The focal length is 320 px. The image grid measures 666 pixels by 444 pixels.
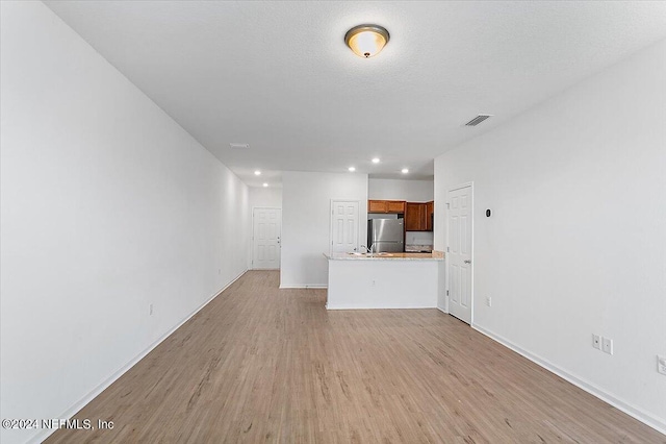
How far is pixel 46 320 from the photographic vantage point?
2027 mm

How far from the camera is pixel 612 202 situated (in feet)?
8.65

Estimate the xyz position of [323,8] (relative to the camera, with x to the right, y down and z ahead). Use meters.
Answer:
(-0.06, -1.29, 1.97)

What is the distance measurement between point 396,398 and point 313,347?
132 centimetres

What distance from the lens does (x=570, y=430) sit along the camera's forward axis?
221 cm

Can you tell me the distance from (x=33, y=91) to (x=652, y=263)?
4.23 m

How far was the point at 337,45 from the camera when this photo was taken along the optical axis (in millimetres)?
2350

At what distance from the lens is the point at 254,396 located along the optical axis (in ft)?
8.54

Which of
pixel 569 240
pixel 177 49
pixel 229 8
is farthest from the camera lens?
pixel 569 240

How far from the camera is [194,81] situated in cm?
296

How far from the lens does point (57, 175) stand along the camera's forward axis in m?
2.12

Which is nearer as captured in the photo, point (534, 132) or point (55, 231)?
point (55, 231)

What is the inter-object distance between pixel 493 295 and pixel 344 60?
3322 millimetres

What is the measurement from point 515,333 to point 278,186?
7.84 meters

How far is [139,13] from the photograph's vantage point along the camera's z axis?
2.02 metres

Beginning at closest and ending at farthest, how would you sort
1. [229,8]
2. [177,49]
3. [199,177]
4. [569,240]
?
[229,8] < [177,49] < [569,240] < [199,177]

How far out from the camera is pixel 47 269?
2.04 meters

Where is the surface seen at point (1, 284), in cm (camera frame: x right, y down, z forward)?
(-176, 33, 172)

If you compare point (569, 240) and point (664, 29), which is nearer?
point (664, 29)

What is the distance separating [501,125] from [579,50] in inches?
64.6

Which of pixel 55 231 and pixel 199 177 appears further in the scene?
pixel 199 177

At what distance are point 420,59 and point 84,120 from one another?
257 cm

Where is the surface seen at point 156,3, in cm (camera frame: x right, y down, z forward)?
(-105, -130, 193)
